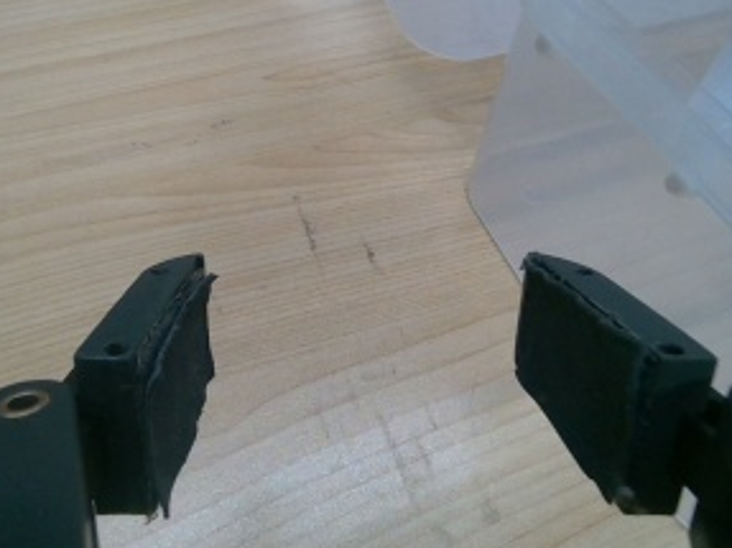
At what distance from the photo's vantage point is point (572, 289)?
0.297ft

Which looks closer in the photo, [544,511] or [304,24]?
[544,511]

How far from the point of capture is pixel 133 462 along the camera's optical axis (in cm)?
6.9

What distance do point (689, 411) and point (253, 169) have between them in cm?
20.1

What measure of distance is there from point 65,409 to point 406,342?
0.15m

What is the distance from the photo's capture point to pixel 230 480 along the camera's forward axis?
0.564 feet

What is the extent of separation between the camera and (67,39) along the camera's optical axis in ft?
0.91

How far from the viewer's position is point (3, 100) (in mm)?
249

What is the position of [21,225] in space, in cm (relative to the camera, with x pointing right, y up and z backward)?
(-14.2, 2.0, -21.3)

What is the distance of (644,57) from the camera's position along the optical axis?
0.14 m

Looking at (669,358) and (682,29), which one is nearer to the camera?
(669,358)

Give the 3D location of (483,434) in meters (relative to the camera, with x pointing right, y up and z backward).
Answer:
(0.038, -0.053, -0.190)

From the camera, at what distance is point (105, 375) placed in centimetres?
6.6

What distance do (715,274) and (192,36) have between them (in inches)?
10.38

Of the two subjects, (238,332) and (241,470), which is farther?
(238,332)

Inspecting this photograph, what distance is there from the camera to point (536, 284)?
0.10 m

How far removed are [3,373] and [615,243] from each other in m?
0.20
